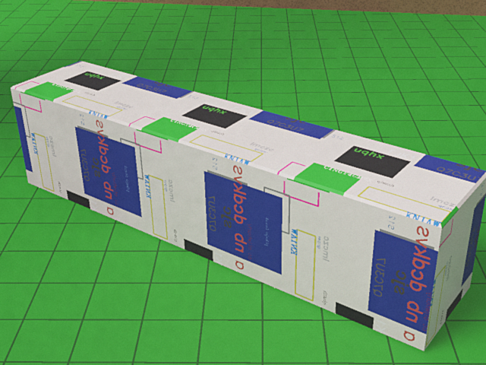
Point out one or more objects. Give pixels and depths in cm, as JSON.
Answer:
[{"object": "box", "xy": [261, 194], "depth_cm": 23.2}]

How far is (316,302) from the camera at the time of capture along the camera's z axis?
23.7 cm

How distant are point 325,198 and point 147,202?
0.082 metres

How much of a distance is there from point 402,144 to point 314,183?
0.463 ft

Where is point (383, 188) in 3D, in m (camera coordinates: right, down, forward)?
(0.043, 0.002, 0.214)

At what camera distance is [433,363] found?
214 mm

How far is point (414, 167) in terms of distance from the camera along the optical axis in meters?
0.225

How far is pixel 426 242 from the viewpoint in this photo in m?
0.201

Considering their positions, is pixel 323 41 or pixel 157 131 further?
pixel 323 41

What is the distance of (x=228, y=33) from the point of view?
50.7 centimetres

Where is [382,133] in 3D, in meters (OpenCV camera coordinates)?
(0.070, -0.025, 0.357)

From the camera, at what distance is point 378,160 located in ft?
0.755

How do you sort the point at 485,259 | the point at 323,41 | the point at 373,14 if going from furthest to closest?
the point at 373,14, the point at 323,41, the point at 485,259

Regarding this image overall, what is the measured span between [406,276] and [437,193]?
0.026 meters

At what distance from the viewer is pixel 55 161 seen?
29.6 centimetres

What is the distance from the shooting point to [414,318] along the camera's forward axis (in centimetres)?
21.5

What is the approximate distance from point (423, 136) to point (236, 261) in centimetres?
14.5

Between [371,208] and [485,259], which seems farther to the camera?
[485,259]
